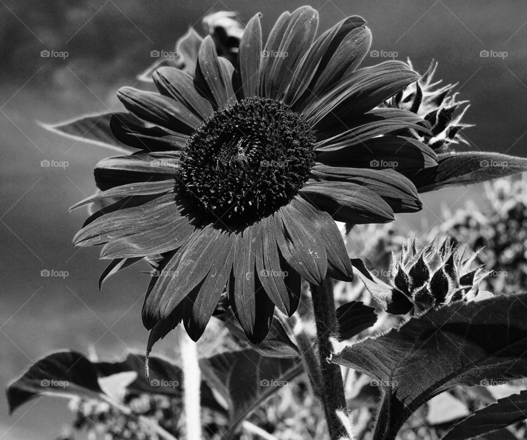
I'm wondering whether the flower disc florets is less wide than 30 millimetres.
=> No
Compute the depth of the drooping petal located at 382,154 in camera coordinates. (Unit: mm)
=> Roughly 306 millimetres from the viewpoint.
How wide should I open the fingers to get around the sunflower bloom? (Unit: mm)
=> Probably around 141 millimetres.
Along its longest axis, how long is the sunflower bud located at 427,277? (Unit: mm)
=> Roughly 45 millimetres at its longest.
